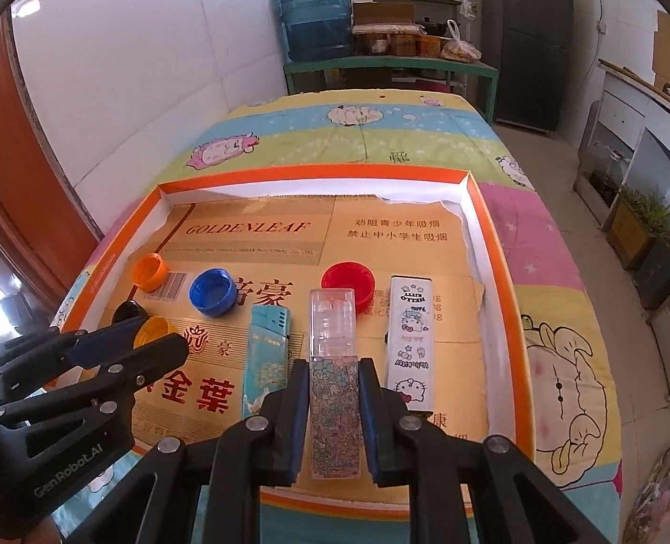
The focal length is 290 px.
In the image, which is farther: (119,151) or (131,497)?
(119,151)

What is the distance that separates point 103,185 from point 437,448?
16.59 inches

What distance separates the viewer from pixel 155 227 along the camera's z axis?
0.25 m

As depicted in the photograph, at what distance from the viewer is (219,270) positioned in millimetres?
178

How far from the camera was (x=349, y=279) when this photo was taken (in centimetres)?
17.0

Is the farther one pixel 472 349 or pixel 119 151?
pixel 119 151

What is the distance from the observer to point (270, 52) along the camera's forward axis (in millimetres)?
754

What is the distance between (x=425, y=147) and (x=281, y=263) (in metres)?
0.23

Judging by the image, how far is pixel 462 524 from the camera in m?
0.04

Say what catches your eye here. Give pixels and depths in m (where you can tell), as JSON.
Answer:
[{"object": "clear floral lighter", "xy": [332, 340]}, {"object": "teal lighter", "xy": [267, 354], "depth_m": 0.143}, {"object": "white cartoon lighter", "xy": [409, 335], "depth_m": 0.142}]

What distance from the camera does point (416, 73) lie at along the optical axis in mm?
1513

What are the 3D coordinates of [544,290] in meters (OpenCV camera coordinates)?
(0.149, 0.010, 0.167)

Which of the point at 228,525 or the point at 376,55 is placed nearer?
the point at 228,525

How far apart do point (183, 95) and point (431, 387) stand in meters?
0.57

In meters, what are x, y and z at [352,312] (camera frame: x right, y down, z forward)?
(0.008, 0.019, 0.132)

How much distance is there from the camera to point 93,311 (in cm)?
17.8

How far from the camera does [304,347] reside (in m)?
0.15

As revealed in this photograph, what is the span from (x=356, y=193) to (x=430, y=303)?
0.13 m
